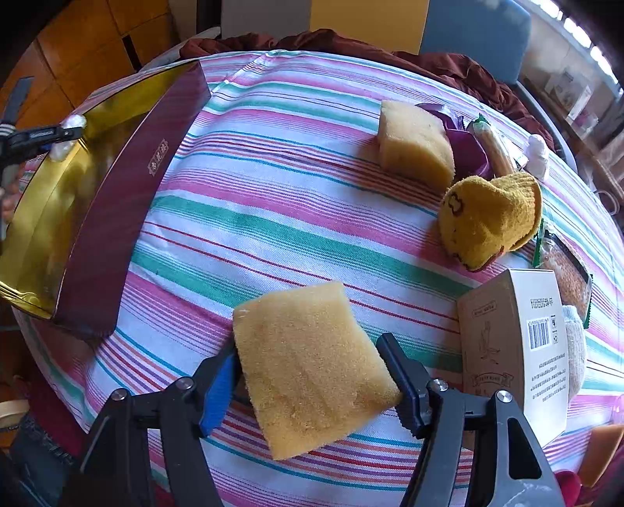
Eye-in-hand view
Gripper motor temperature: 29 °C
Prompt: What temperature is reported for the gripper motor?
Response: The gripper motor temperature is reported as 29 °C.

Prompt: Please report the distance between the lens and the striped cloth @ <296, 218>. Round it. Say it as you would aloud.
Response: Fifteen centimetres

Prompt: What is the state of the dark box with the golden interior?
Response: Open at the top

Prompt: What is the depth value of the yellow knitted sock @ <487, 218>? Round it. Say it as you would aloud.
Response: Ten centimetres

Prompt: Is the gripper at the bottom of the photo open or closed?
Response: The gripper is open, with its jaws apart on either side of a yellow sponge.

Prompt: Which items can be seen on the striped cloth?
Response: Sponges, a yellow knitted item, a white carton, packets and a dark box with a golden interior

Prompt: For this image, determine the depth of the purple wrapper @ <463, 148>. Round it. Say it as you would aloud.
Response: Fourteen centimetres

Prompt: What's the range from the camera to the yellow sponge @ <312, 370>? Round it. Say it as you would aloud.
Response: Nine centimetres

